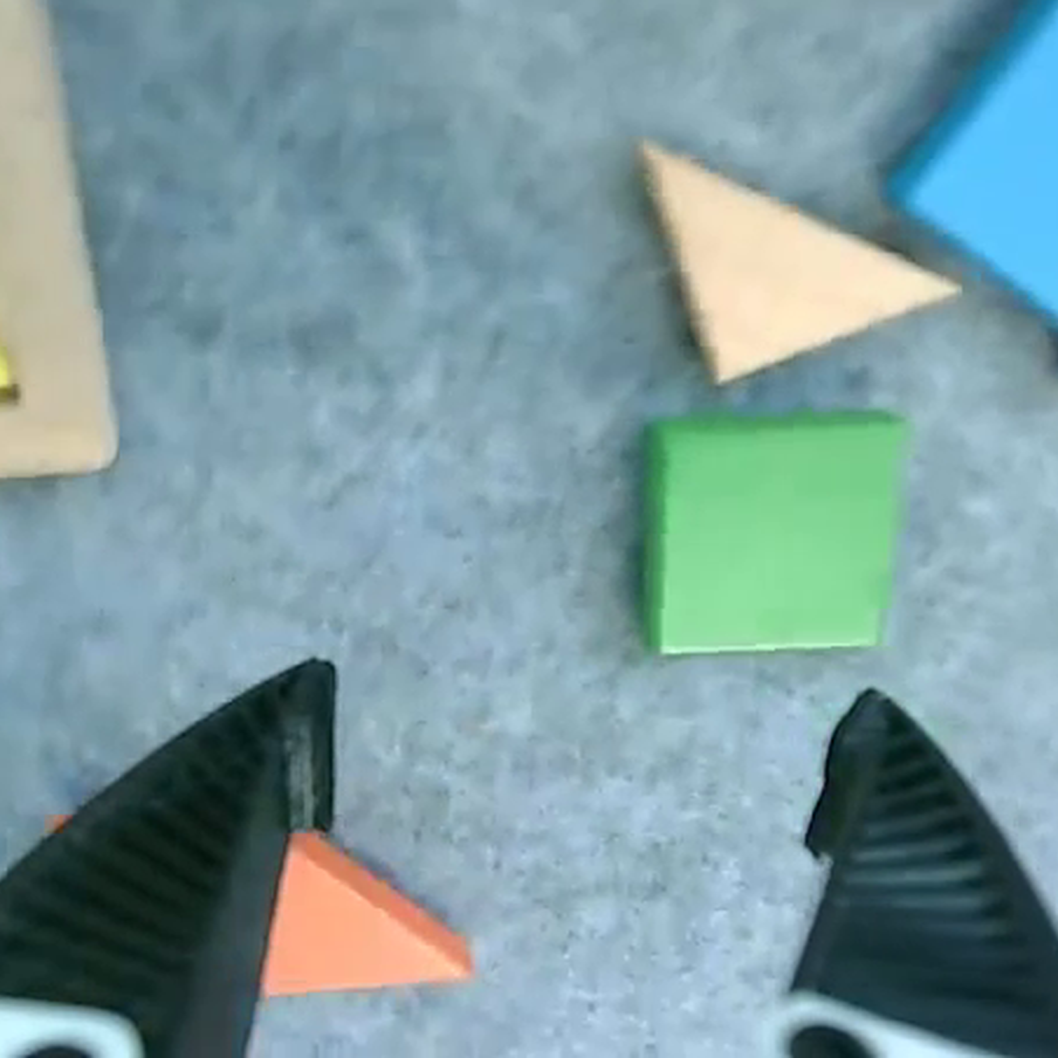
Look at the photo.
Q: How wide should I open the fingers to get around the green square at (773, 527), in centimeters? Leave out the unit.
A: 3.6
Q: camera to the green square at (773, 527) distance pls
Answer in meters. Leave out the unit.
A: 0.151
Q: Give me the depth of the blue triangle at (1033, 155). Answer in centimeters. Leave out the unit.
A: 13.5
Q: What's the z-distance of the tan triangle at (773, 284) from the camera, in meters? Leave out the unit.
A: 0.140
